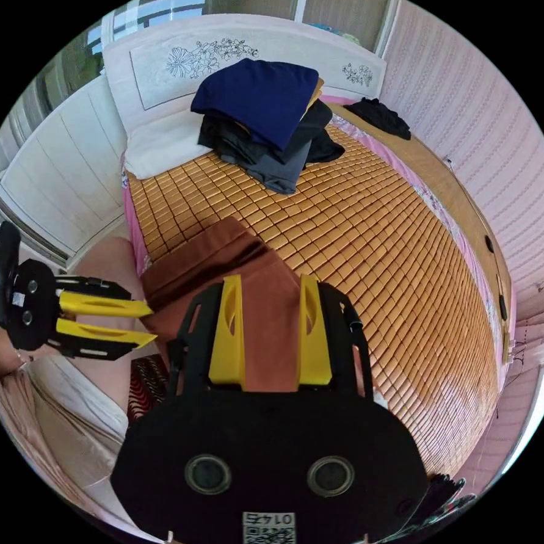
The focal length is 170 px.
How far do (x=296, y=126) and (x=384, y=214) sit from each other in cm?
34.2

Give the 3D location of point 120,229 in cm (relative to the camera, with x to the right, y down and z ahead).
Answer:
(-109.9, -31.3, 93.4)

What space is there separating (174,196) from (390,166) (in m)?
0.821

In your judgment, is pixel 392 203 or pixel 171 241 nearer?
pixel 171 241

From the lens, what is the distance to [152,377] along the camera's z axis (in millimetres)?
416

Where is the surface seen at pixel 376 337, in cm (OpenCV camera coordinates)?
(22.1, 13.8, 30.7)

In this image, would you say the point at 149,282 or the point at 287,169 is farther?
the point at 287,169

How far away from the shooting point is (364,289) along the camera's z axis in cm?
34.3

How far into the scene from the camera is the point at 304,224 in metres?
0.378

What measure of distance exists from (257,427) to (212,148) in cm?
56.4

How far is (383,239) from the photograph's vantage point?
0.398 m

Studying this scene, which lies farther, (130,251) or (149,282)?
(130,251)

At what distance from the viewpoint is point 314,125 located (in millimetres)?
367

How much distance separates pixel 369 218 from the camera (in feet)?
1.352

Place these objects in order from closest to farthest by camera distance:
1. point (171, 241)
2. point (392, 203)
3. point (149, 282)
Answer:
point (149, 282), point (171, 241), point (392, 203)

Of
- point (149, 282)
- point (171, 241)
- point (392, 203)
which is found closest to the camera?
point (149, 282)

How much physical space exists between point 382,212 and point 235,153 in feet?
1.447

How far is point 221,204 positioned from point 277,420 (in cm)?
40.7

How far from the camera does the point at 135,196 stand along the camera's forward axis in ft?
1.219

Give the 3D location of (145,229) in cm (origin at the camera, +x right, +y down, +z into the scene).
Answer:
(-30.4, -10.4, 33.7)

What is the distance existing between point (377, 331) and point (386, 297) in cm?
8.6

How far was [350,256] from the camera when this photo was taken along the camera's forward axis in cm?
36.7

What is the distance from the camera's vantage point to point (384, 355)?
296mm
